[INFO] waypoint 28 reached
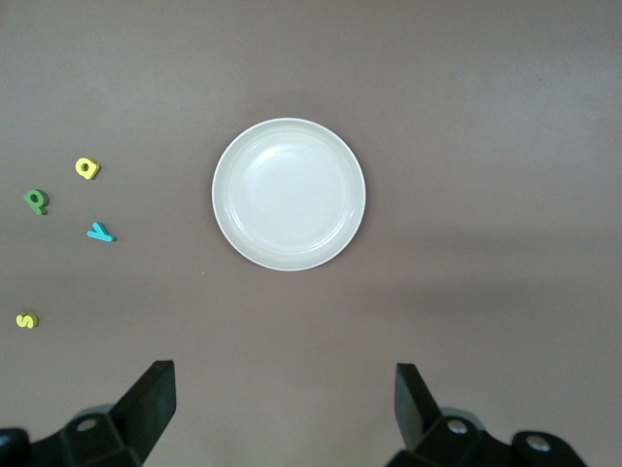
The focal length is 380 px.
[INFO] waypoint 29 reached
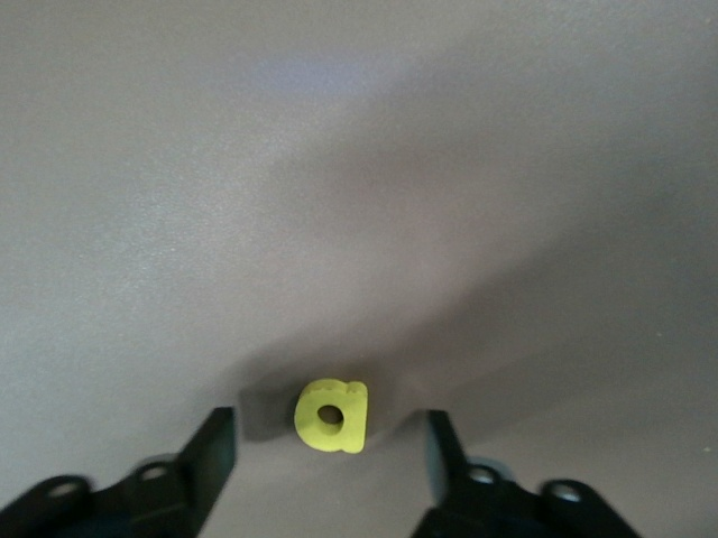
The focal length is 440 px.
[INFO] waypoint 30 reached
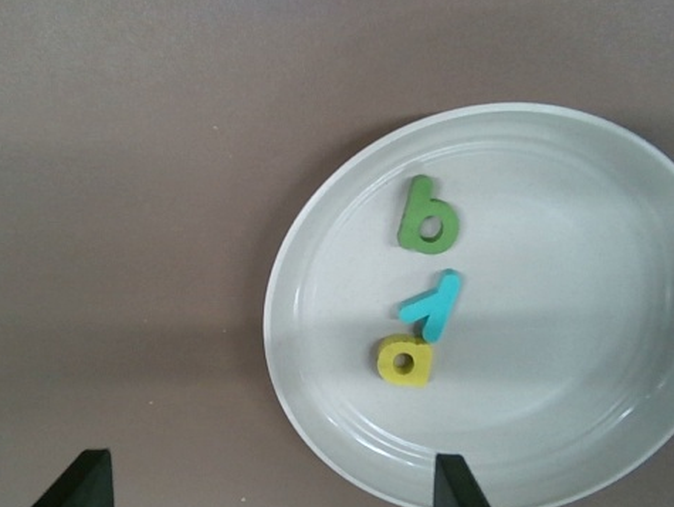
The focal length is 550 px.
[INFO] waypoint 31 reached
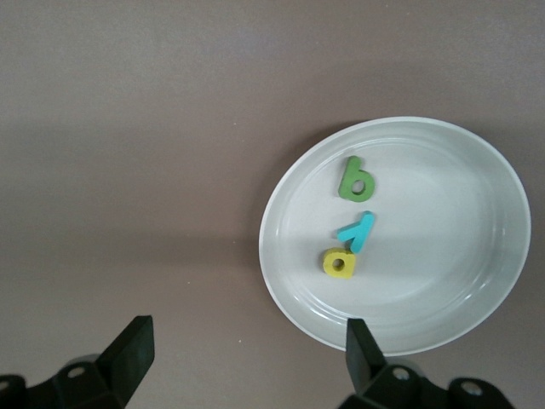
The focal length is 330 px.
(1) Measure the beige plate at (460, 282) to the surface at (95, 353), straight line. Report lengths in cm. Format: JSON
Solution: {"estimate_cm": 35.7}
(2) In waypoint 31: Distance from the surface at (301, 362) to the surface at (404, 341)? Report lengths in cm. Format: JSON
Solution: {"estimate_cm": 10.0}
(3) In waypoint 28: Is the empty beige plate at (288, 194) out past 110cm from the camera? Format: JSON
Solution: {"estimate": false}
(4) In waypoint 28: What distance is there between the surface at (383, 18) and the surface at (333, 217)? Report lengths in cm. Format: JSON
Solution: {"estimate_cm": 25.5}
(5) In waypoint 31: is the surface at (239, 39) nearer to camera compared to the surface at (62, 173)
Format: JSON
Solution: {"estimate": true}
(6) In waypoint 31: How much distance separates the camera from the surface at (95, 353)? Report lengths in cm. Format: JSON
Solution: {"estimate_cm": 33.9}
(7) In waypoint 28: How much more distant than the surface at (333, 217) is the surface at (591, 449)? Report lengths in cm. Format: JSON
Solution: {"estimate_cm": 7.7}
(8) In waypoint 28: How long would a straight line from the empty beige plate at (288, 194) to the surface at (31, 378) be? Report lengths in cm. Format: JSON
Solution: {"estimate_cm": 49.5}
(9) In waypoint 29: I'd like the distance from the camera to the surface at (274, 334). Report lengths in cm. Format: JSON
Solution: {"estimate_cm": 15.3}
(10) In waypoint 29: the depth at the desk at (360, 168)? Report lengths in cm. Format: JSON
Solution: {"estimate_cm": 13.9}
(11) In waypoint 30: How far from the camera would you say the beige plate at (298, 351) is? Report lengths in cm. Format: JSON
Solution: {"estimate_cm": 25.8}
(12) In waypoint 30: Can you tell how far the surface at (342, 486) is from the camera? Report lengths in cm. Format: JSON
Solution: {"estimate_cm": 29.9}
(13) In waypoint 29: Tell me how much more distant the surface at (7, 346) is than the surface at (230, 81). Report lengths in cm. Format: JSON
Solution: {"estimate_cm": 2.5}
